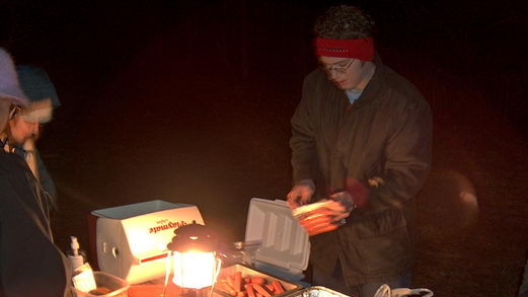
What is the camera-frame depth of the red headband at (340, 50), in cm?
215.0
